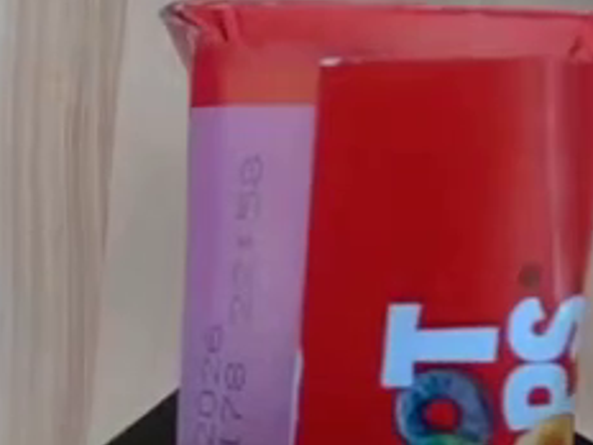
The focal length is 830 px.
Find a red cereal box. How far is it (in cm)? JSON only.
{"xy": [402, 126], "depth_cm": 6.4}
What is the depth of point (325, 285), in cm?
6.6
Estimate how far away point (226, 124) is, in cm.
6.7
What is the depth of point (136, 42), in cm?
22.6
